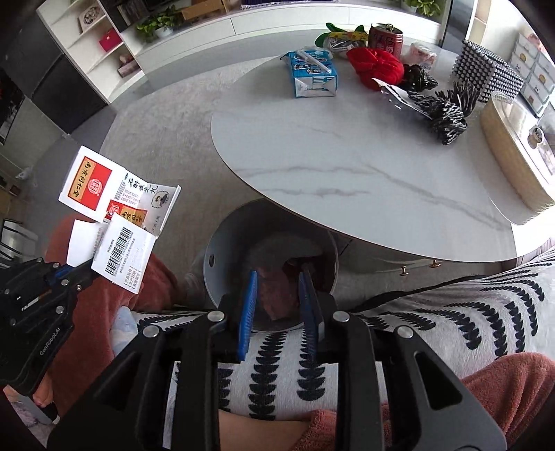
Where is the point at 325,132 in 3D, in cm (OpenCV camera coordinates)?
(6.2, -11.7, 25.1)

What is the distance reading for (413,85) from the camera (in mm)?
234

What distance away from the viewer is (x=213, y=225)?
2.221 feet

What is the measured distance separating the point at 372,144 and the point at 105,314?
38.4 cm

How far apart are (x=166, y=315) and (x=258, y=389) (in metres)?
0.236

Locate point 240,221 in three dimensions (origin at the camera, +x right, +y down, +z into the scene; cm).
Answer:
(-6.9, -0.3, 40.5)

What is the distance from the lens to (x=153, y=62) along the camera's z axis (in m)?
1.200

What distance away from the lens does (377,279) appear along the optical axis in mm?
533

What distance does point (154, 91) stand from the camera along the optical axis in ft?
3.597

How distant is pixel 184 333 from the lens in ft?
0.222

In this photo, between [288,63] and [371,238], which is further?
[288,63]

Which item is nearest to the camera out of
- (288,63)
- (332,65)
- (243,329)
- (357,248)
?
(243,329)

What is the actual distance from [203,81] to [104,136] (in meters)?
0.832

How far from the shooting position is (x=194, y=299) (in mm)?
542

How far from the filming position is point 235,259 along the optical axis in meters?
0.488

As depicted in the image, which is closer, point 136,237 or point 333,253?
point 136,237

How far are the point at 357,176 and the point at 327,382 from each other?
0.715 feet

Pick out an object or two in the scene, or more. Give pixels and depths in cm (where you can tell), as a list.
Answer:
- round marble table (347, 163): 23.1 cm
- red crumpled bag (376, 66): 22.9 cm
- patterned blanket (416, 312)
- grey bin (222, 250): 41.1 cm
- blue milk carton (312, 73): 23.9 cm
- red plastic bag (278, 295)
